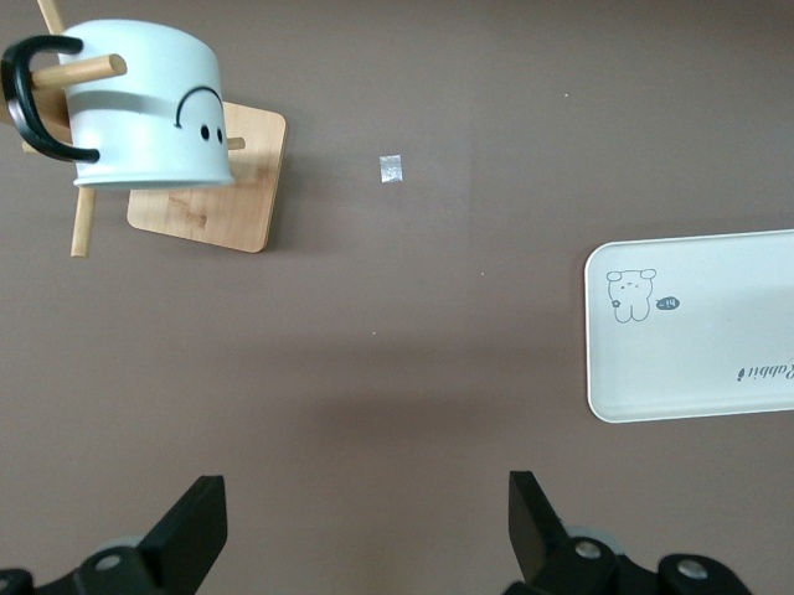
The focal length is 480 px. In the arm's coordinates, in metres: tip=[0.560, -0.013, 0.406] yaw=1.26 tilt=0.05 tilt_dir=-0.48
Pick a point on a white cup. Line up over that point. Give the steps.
White cup: pixel (147, 127)
Going straight down, the gripper lands at: (395, 308)
Error right in the image ≈ -0.133 m
Error up in the image ≈ 0.149 m
Image right, in the arm's axes = (cos(yaw), sin(yaw)) = (cos(1.26), sin(1.26)) = (0.306, 0.952)
Image up, in the arm's axes = (-sin(yaw), cos(yaw)) = (-0.952, 0.306)
Move = error right × image right + error up × image up = -0.133 × (0.306, 0.952) + 0.149 × (-0.952, 0.306) = (-0.183, -0.081) m
Target = tip + move = (0.560, -0.013) + (-0.183, -0.081) = (0.377, -0.094) m
Length of the move = √((-0.183)² + (-0.081)²) = 0.200 m
Lined up before the move (within 0.02 m)? 0.200 ≥ 0.02, so no
